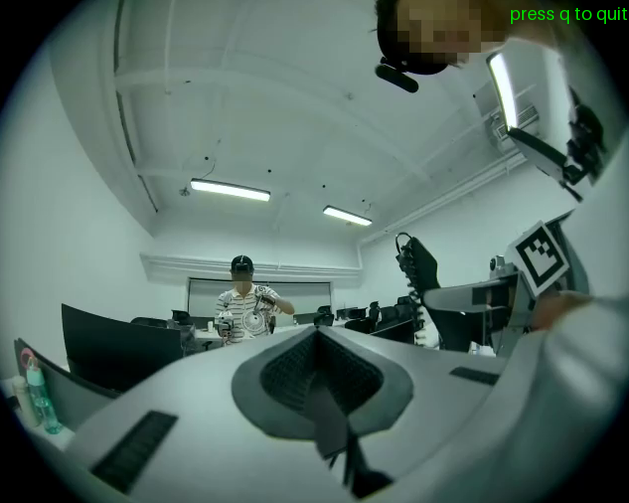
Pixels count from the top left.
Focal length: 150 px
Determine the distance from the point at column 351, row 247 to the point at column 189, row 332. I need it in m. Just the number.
4.24

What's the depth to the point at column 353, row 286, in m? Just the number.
4.42

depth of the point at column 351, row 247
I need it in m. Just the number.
4.43

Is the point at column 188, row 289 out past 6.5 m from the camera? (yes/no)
No

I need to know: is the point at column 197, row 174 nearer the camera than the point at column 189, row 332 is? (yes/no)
No

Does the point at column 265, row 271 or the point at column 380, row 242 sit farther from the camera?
point at column 380, row 242

